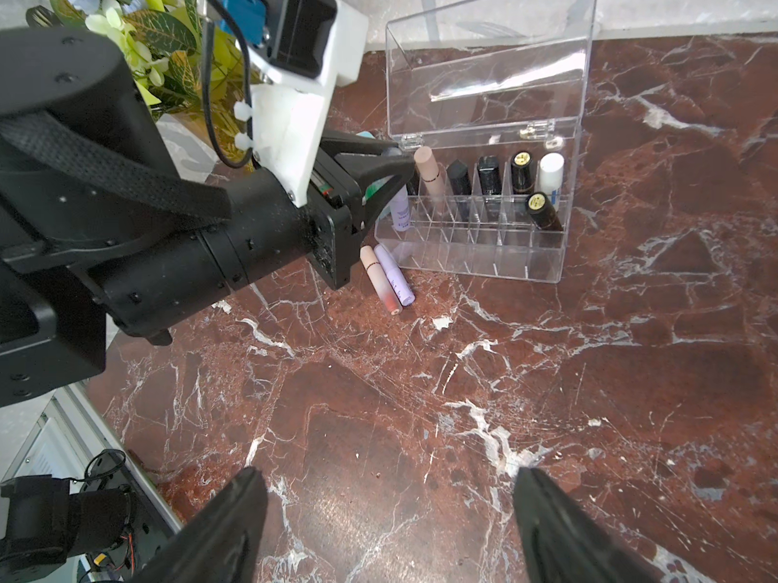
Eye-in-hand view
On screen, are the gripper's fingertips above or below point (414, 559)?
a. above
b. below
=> a.
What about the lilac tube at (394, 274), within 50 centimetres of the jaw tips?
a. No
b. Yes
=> b.
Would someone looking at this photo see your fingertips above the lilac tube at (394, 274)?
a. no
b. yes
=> a.
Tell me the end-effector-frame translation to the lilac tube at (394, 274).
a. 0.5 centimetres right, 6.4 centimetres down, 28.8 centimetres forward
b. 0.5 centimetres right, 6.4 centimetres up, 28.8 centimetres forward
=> a.
